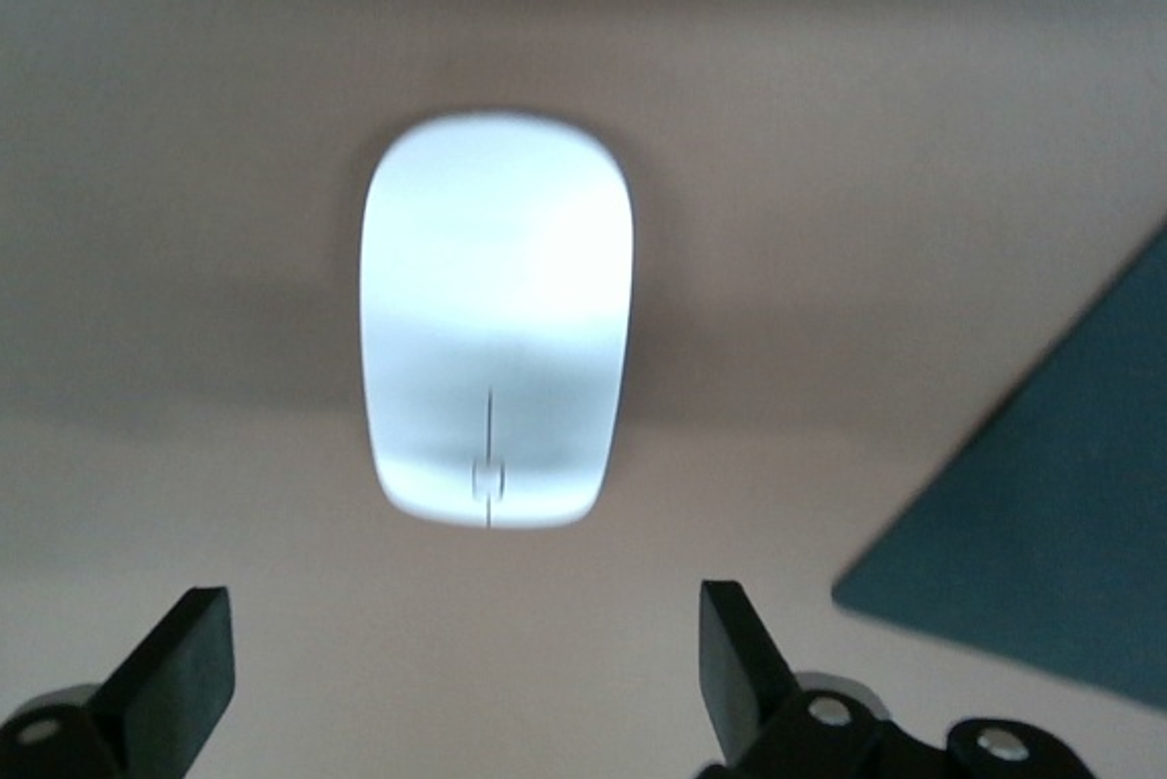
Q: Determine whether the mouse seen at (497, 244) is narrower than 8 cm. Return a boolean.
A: True
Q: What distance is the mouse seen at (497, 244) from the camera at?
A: 16.8 cm
